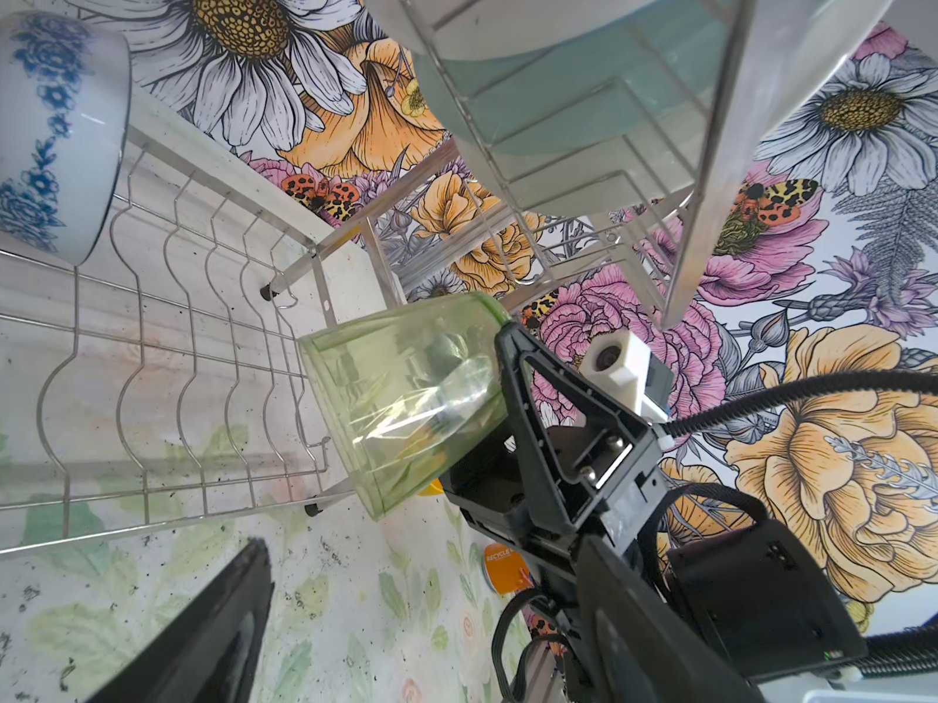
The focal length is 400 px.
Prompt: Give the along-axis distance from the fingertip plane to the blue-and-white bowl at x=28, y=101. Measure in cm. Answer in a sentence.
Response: In the pointing direction, the distance still to close between the jaws and the blue-and-white bowl at x=28, y=101 is 12.8 cm.

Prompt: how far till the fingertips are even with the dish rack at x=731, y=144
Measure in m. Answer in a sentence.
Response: The along-axis distance from the fingertips to the dish rack at x=731, y=144 works out to 0.040 m.

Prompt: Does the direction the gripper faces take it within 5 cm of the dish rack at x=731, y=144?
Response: no

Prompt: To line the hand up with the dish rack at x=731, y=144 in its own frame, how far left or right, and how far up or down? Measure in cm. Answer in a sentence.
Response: In the tool frame, pointing the fingers straight at the dish rack at x=731, y=144 calls for a shift of 7.3 cm right and 8.4 cm up.

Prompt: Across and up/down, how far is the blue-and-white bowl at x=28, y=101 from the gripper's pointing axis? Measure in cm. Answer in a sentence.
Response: The in-plane displacement from the gripper axis to the blue-and-white bowl at x=28, y=101 amounts to 16.3 cm left and 9.7 cm up.

